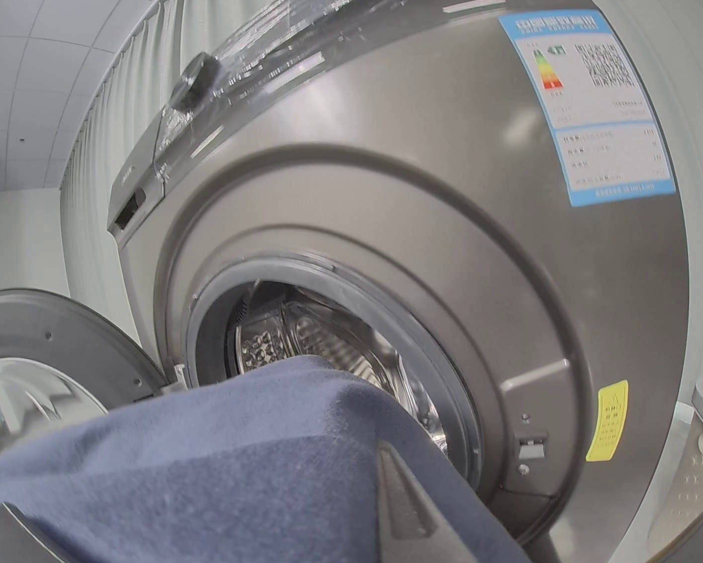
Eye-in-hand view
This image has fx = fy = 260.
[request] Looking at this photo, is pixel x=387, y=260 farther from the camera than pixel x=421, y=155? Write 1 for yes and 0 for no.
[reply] 1
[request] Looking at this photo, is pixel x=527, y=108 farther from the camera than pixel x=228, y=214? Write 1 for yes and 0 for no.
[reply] 0
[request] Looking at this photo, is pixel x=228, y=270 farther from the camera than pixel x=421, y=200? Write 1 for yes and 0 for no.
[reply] 1
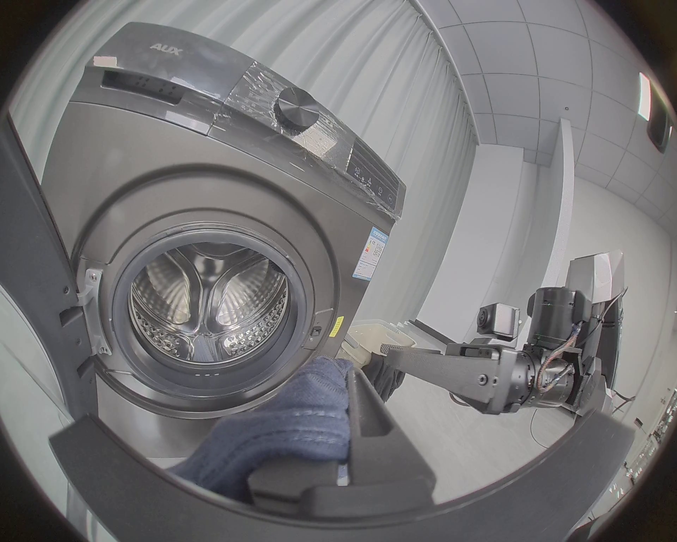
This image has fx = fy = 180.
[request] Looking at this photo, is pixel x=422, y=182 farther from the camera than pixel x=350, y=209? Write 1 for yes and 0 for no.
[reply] 1
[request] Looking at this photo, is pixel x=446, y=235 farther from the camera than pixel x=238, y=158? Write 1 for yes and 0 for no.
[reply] 1
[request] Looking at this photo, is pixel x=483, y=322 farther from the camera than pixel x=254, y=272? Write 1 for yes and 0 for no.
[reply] 0
